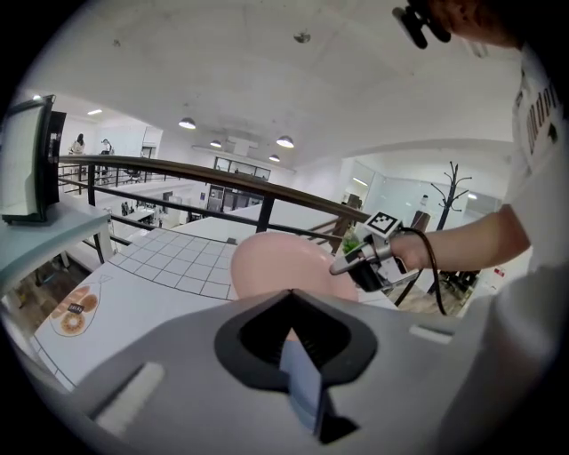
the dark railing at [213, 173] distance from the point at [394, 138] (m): 2.407
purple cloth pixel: no purple cloth in view
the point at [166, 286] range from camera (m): 0.248
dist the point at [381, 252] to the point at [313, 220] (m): 2.309
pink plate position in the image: [276, 266]
